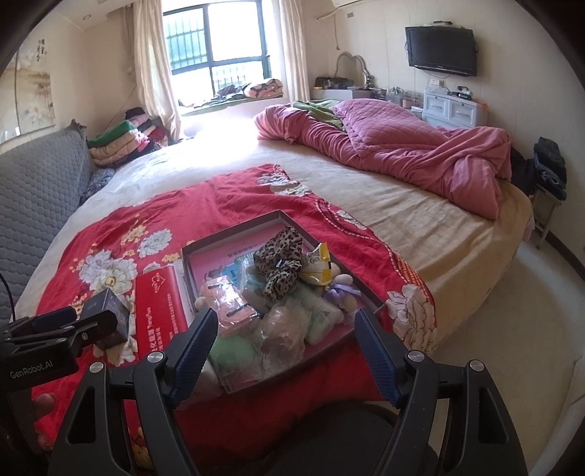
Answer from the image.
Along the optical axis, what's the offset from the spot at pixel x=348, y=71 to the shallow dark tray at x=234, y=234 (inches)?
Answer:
-84.3
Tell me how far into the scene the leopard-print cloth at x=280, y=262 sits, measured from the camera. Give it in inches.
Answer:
11.7
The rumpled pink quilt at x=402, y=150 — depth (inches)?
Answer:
24.9
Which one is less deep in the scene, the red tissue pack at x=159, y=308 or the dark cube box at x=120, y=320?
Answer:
red tissue pack
